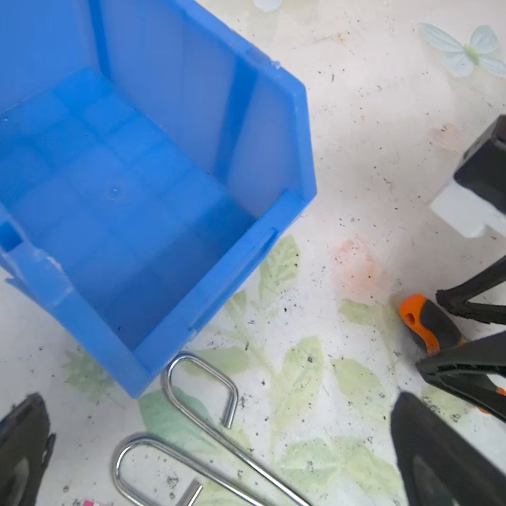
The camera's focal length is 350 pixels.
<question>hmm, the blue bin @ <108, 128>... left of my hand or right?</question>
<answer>left</answer>
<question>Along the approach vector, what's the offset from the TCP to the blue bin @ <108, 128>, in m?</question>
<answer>0.225 m</answer>
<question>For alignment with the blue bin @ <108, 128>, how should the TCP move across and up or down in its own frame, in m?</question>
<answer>0.090 m left; 0.021 m up</answer>
